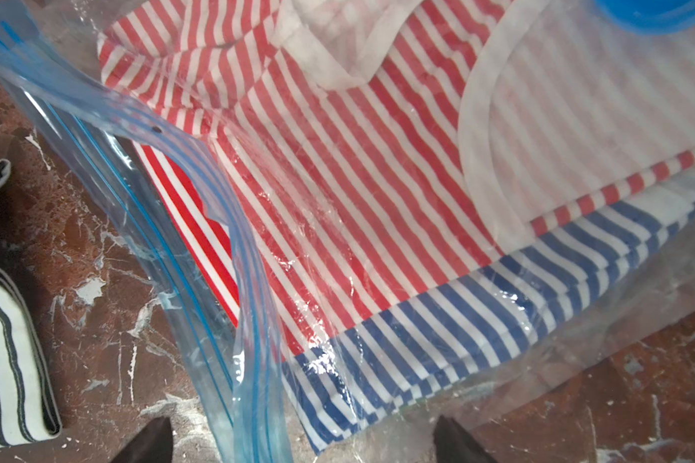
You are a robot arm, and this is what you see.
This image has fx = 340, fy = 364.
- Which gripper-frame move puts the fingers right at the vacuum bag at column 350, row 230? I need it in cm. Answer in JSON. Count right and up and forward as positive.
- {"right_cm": 2.4, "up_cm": 1.7, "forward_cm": 9.0}
